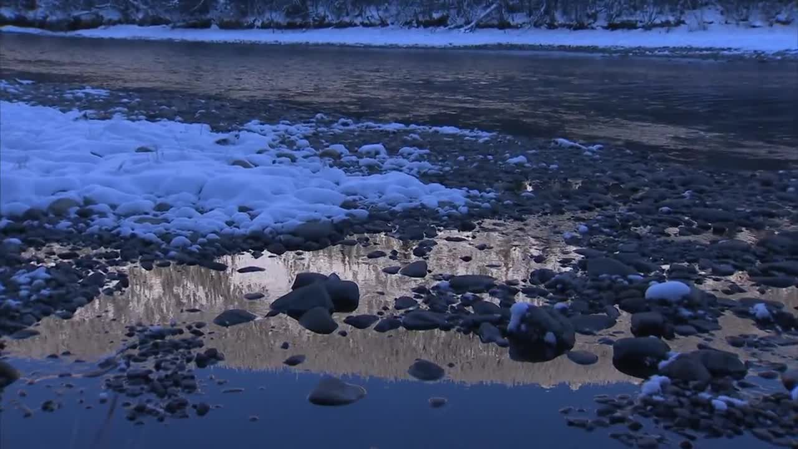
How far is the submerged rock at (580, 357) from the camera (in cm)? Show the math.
Edges: (567, 357), (598, 357)
True size ≈ 19.3 cm
Apparent size = 598 - 567 = 31 px
Focal length ≈ 710 px
Distance = focal length · true size / apparent size = 710 · 19.3 / 31 = 442.0 cm
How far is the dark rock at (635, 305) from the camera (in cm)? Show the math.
Edges: (619, 307), (647, 302)
True size ≈ 20.0 cm
Apparent size = √((647 - 619)² + (307 - 302)²) = 28 px
Distance = focal length · true size / apparent size = 710 · 20.0 / 28 = 507.1 cm
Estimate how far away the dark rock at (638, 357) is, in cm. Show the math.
Edges: (612, 351), (670, 351)
True size ≈ 35.4 cm
Apparent size = 670 - 612 = 58 px
Distance = focal length · true size / apparent size = 710 · 35.4 / 58 = 433.3 cm
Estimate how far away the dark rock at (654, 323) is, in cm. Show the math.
Edges: (630, 324), (672, 327)
True size ≈ 27.6 cm
Apparent size = √((672 - 630)² + (327 - 324)²) = 42 px
Distance = focal length · true size / apparent size = 710 · 27.6 / 42 = 466.6 cm
